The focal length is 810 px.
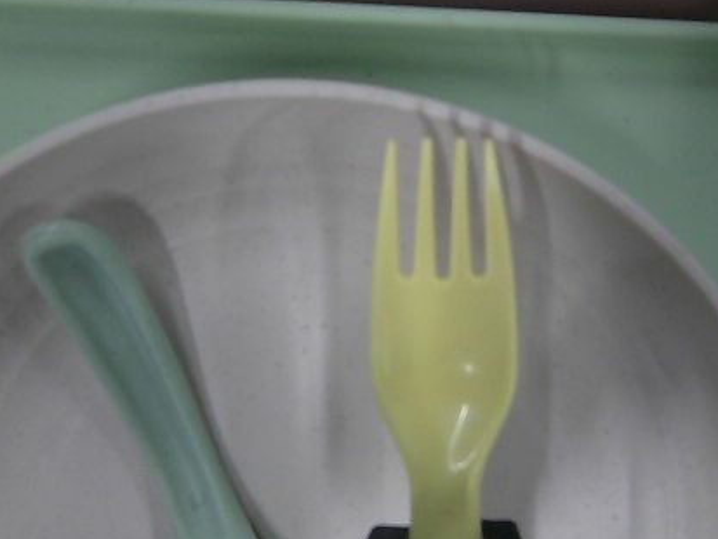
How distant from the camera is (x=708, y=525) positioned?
0.542ft

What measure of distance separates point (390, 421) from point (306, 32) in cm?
7.8

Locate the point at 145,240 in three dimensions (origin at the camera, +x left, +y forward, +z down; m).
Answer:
(0.043, 0.163, -0.006)

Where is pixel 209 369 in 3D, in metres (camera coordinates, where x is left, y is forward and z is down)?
(0.031, 0.169, 0.021)

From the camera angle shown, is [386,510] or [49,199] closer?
[49,199]

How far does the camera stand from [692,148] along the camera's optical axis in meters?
0.167

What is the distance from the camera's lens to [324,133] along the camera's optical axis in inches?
5.97

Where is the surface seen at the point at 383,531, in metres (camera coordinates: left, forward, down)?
(-0.005, 0.151, 0.049)

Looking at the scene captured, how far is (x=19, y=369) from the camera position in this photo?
0.552 feet

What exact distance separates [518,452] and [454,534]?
0.034 m

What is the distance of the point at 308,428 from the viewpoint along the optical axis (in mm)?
172

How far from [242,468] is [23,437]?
0.047 metres

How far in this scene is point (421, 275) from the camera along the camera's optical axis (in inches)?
6.06

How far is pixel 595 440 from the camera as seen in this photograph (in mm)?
172

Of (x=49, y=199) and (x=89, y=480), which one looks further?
(x=89, y=480)

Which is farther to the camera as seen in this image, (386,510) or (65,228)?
(386,510)

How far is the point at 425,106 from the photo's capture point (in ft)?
0.481

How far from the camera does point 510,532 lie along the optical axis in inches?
5.88

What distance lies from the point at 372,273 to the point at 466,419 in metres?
0.036

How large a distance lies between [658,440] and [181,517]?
0.334 ft
